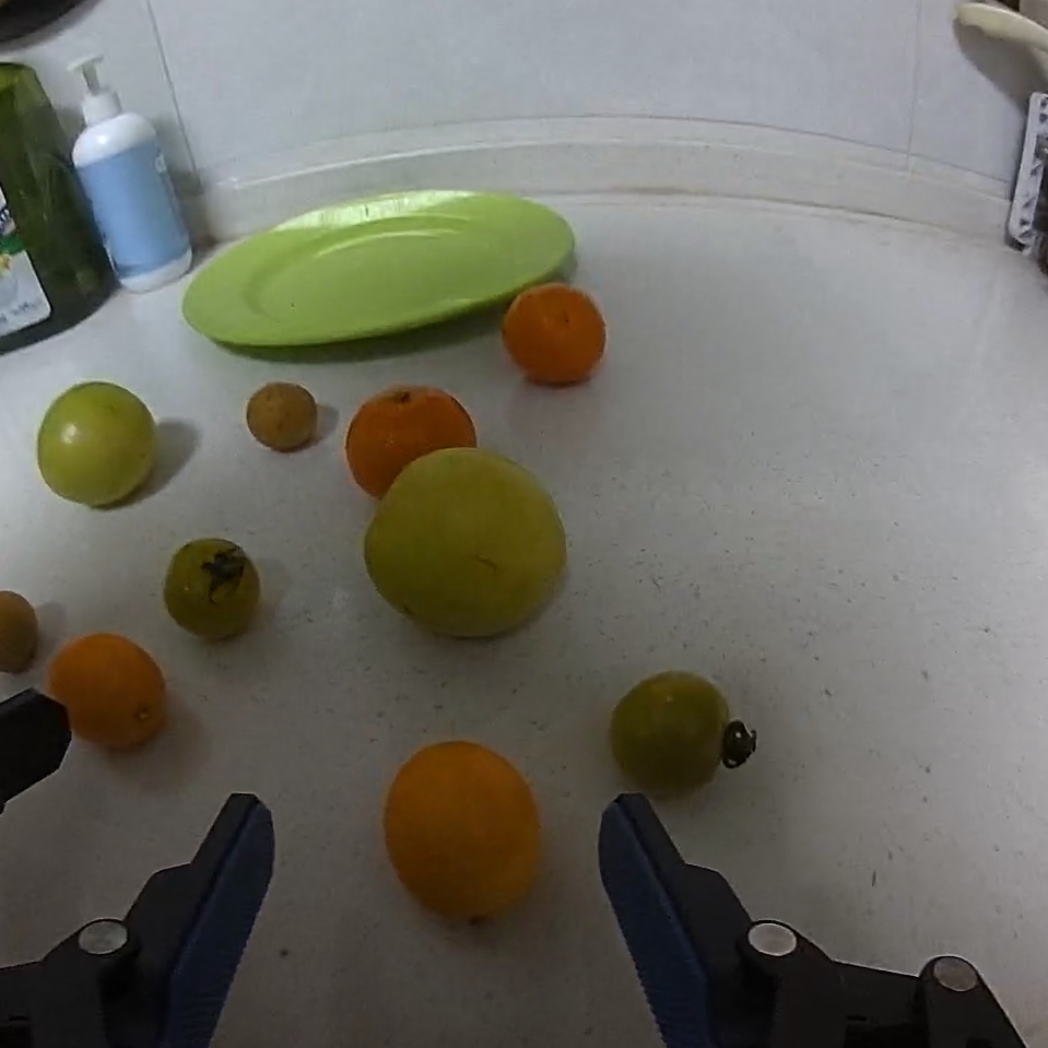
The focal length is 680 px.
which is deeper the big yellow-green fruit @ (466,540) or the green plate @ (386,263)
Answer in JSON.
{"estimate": "green plate"}
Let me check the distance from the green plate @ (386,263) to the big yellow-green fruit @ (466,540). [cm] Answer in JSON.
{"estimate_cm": 27.7}
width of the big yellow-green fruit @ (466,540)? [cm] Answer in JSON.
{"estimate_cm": 4.8}
